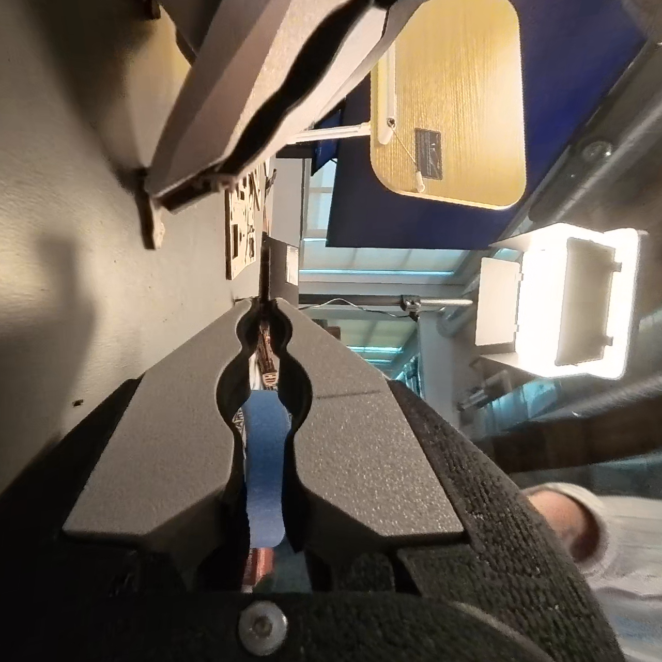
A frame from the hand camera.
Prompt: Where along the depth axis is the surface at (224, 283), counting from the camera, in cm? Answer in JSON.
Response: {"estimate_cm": 29.0}

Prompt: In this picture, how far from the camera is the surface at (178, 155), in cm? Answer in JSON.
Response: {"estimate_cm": 11.6}

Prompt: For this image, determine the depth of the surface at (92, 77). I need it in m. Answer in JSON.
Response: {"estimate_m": 0.094}

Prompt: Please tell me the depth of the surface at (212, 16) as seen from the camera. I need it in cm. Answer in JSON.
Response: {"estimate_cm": 11.1}

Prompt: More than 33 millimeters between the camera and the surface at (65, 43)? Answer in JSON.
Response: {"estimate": true}

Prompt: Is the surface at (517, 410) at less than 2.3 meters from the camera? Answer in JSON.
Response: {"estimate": false}

